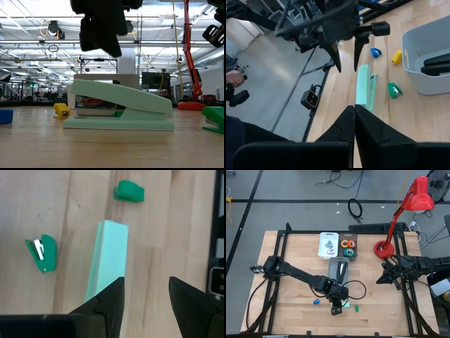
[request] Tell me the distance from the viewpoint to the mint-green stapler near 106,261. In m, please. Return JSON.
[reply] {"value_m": 0.151}
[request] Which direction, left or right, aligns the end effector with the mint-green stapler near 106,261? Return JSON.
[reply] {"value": "left"}
